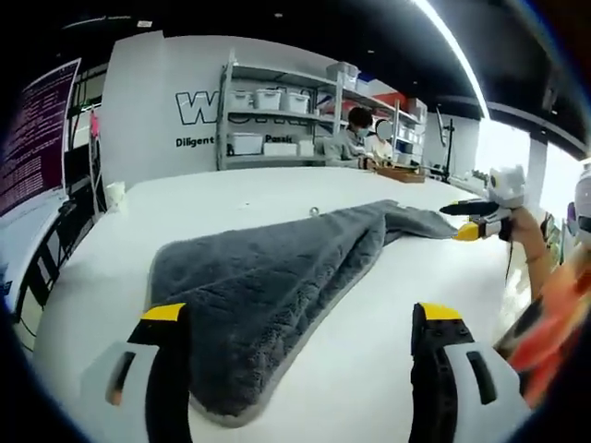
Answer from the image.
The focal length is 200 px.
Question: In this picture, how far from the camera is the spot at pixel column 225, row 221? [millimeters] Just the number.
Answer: 413

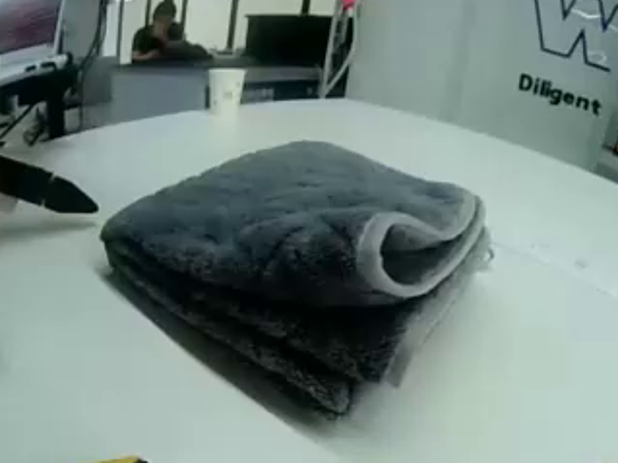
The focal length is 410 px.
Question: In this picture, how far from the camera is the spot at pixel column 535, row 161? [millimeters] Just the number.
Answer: 708

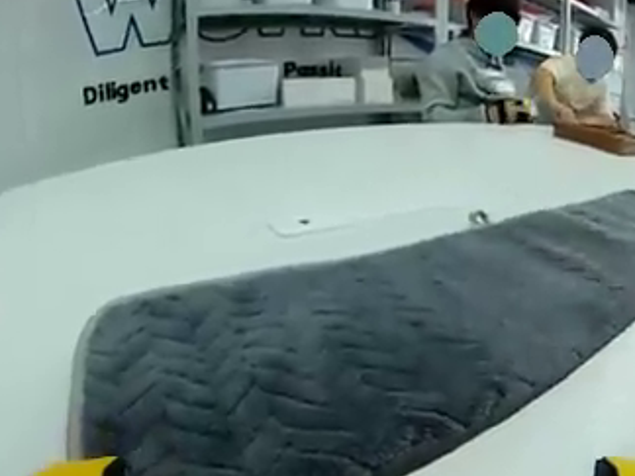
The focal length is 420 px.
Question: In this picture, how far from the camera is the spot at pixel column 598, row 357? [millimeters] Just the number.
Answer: 205

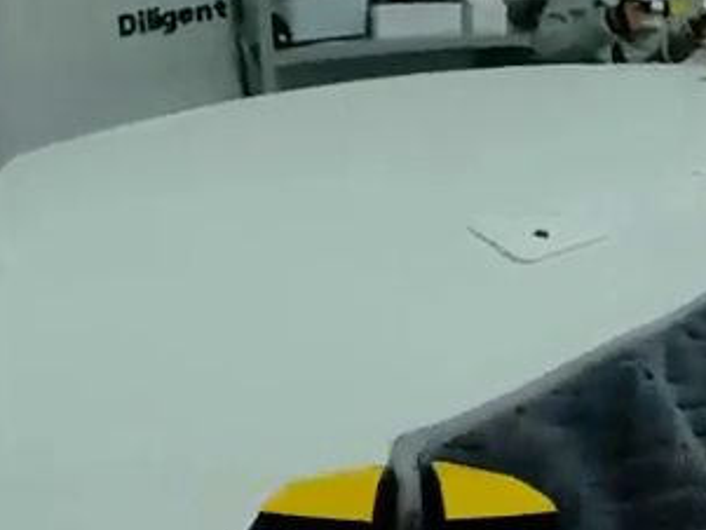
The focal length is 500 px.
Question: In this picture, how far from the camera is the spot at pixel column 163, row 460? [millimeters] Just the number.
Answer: 172

